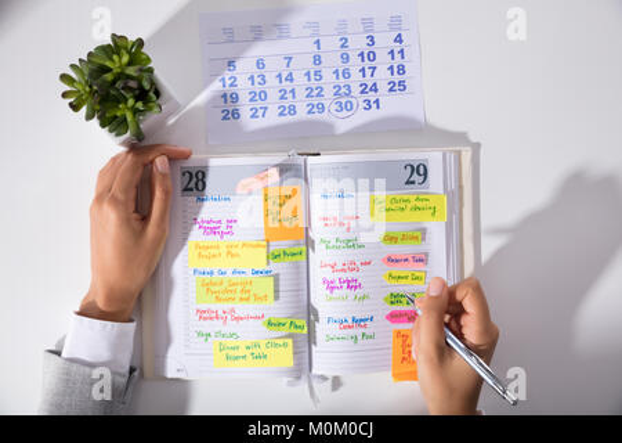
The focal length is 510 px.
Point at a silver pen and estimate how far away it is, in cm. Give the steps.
Pixel: (473, 362)
Edges: (404, 294), (517, 403)
Size in the image = sqrt((517 - 404)**2 + (403 - 294)**2) = 157 px
Physical size ~ 12.9 cm
Distance = focal length * physical size / size in the image = 510 * 12.9 / 157 = 41.9 cm
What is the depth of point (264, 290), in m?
0.481
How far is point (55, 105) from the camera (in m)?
0.501
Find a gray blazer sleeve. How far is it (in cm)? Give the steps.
Pixel: (82, 388)
Edges: (43, 382), (130, 396)
Size in the image = sqrt((130 - 43)**2 + (396 - 382)**2) = 88 px
Physical size ~ 7.9 cm
Distance = focal length * physical size / size in the image = 510 * 7.9 / 88 = 45.8 cm
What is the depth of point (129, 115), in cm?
43.3
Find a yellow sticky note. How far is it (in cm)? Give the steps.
Pixel: (253, 353)
Edges: (214, 355), (292, 352)
Size in the image = sqrt((292 - 214)**2 + (355 - 352)**2) = 78 px
Physical size ~ 7.4 cm
Distance = focal length * physical size / size in the image = 510 * 7.4 / 78 = 48.4 cm
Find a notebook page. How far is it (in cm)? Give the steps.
Pixel: (373, 251)
Edges: (340, 373), (401, 154)
Size in the image = sqrt((401 - 340)**2 + (373 - 154)**2) = 227 px
Physical size ~ 21.5 cm
Distance = focal length * physical size / size in the image = 510 * 21.5 / 227 = 48.3 cm
